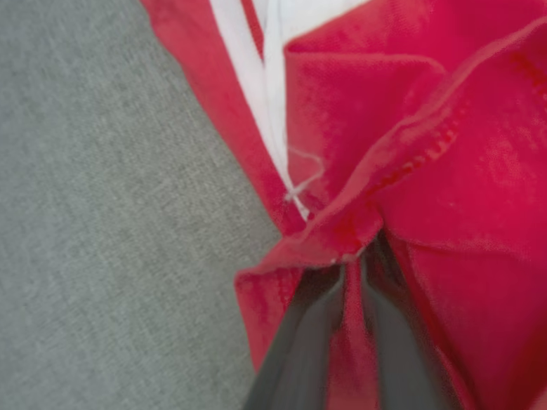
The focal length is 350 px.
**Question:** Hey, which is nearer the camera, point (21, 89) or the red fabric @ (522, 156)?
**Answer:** The red fabric @ (522, 156).

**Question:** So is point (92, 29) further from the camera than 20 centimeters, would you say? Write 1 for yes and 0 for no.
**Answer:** 0

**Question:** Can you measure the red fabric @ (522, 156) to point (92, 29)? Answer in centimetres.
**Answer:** 13.3 centimeters.

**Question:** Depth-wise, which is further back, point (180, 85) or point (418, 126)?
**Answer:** Point (180, 85).

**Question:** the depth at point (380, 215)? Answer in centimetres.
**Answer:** 8.7 centimeters.

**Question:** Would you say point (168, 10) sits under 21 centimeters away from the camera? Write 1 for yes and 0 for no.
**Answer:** 1

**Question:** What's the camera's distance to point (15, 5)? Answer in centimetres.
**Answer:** 12.4 centimeters.

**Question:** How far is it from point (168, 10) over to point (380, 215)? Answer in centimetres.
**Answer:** 8.5 centimeters.

